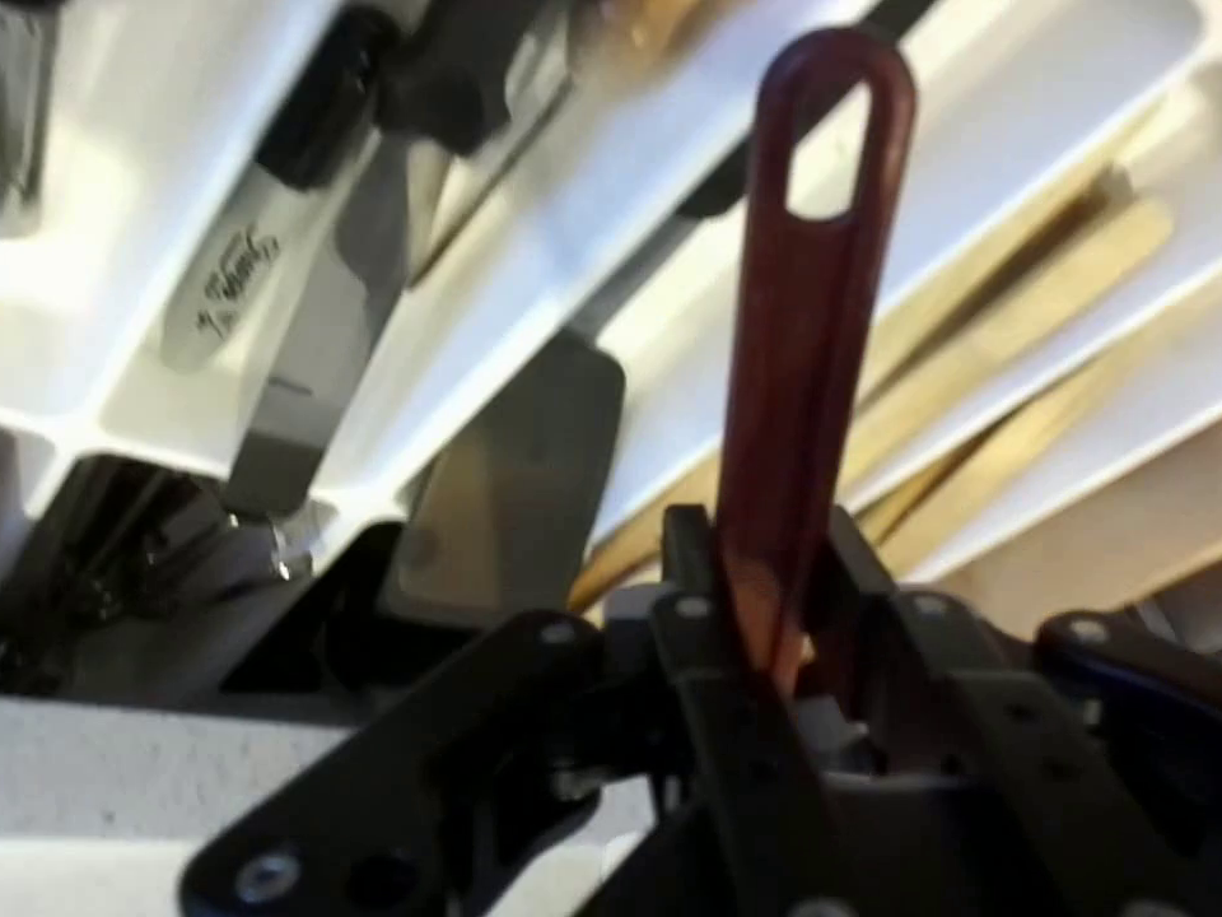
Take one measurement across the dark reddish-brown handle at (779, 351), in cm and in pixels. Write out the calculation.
Physical size: about 1.7 cm
Opposite edges: (735, 343), (860, 368)
Size in pixels = sqrt((860 - 735)^2 + (368 - 343)^2) = 127 px
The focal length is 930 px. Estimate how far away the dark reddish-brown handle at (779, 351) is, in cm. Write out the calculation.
Depth = focal length * physical size / size in pixels = 930 * 1.7 / 127 = 12.4 cm
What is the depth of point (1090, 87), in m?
0.242
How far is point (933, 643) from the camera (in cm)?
11.6
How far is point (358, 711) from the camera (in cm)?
41.8
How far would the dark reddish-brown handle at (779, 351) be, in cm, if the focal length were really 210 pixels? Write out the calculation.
Depth = focal length * physical size / size in pixels = 210 * 1.7 / 127 = 2.8 cm
